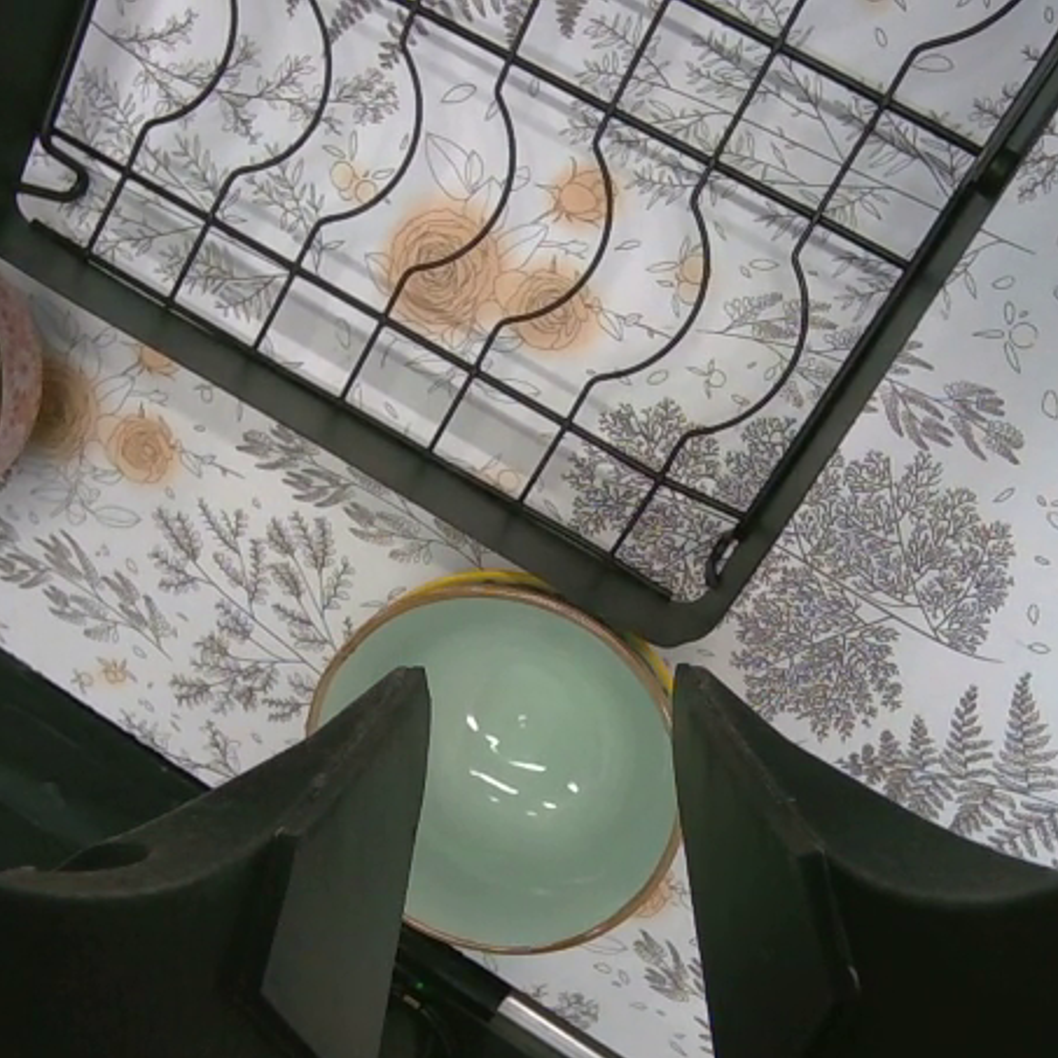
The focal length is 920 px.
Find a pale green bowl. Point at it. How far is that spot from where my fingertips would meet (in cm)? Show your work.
Where the fingertips would meet: pixel (548, 686), depth ≈ 14.9 cm
Pale green bowl: pixel (547, 832), depth ≈ 30.9 cm
Forward = object depth - fingertip depth = 30.9 - 14.9 = 16.0 cm
Right of the fingertips ≈ -0.2 cm
Down from the fingertips ≈ 7.0 cm
Total distance = √(forward² + right² + down²) = √(16.0² + (-0.2)² + 7.0²) = 17.5 cm
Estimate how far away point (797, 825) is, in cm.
8.2
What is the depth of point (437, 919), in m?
0.295
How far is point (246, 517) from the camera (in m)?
0.358
